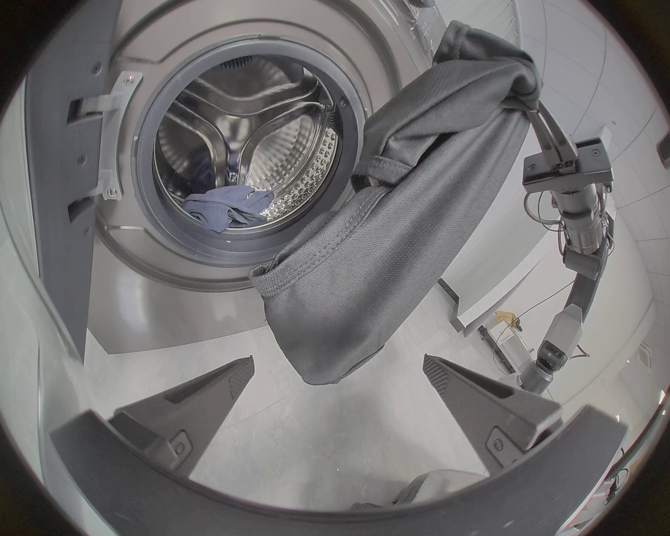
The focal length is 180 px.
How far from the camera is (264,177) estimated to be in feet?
1.492

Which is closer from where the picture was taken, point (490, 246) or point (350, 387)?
point (350, 387)

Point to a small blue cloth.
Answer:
(227,206)

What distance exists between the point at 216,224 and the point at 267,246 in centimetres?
9.9

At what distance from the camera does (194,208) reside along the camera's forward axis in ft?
0.881

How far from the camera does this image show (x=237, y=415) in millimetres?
330

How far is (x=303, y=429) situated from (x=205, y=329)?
1.210 feet

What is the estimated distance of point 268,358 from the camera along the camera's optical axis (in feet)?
1.619

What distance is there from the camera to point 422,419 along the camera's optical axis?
600 millimetres

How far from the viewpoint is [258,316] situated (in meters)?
0.468

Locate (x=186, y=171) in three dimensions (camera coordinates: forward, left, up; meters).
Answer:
(0.349, 0.379, 0.247)

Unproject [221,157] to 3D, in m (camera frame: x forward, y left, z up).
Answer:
(0.366, 0.283, 0.275)

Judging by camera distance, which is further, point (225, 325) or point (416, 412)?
point (416, 412)

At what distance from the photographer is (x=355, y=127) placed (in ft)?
0.743

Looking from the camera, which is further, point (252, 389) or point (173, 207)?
point (252, 389)

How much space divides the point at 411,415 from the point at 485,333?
2269 millimetres

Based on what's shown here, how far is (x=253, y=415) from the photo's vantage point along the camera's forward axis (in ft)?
1.154

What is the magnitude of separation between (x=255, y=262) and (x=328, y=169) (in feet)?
0.760
